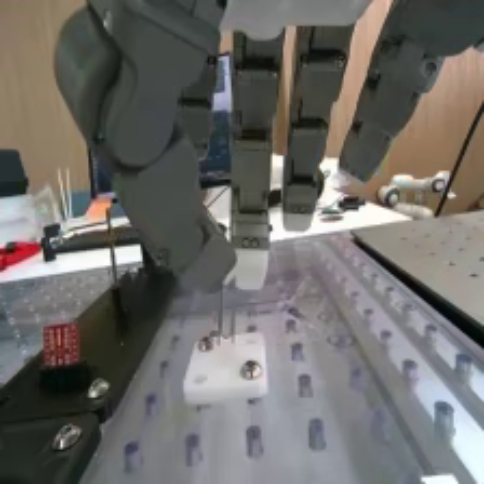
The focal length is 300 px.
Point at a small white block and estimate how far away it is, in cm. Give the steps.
Position in the image: (214, 374)
Edge pixels: (186, 373), (265, 363)
Span in the image = sqrt((265 - 186)**2 + (373 - 363)**2) = 80 px
Real span ~ 3.8 cm
Depth = focal length * real span / span in the image = 300 * 3.8 / 80 = 14.2 cm
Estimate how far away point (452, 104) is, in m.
2.489
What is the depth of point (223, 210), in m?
1.062
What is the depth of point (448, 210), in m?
2.575
